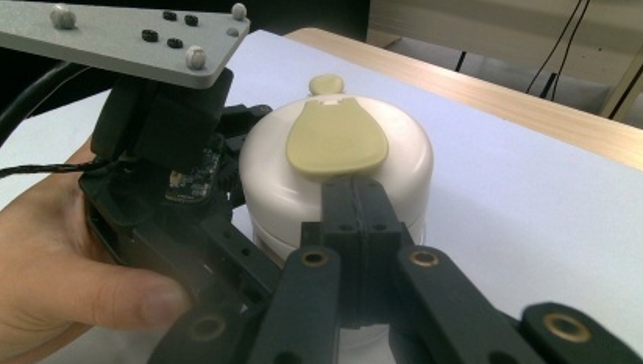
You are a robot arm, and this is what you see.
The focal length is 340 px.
<question>Check if the small yellow knob seen at (x=328, y=83) is closer to camera than the point at (x=155, y=308).
(A) No
(B) Yes</question>
<answer>(A)</answer>
<question>Assess if the point at (x=280, y=75) is at a larger distance from the camera than the point at (x=536, y=225).
(A) No
(B) Yes</question>
<answer>(B)</answer>
<question>between the point at (x=11, y=144) and the point at (x=581, y=52) which is further from camera
(A) the point at (x=11, y=144)
(B) the point at (x=581, y=52)</question>
<answer>(B)</answer>
<question>Which of these two is further from the camera: the point at (x=556, y=238), the point at (x=273, y=69)?
(A) the point at (x=273, y=69)
(B) the point at (x=556, y=238)</question>
<answer>(A)</answer>
<question>Any idea how far the small yellow knob seen at (x=328, y=83) is from the point at (x=155, y=308)?
(A) 12.7 centimeters
(B) 8.1 centimeters</question>
<answer>(A)</answer>
<question>Next, the distance between the point at (x=11, y=144) and the point at (x=556, y=238).
(A) 50.5 centimeters
(B) 8.0 centimeters
(C) 14.8 centimeters
(D) 27.4 centimeters</question>
<answer>(A)</answer>
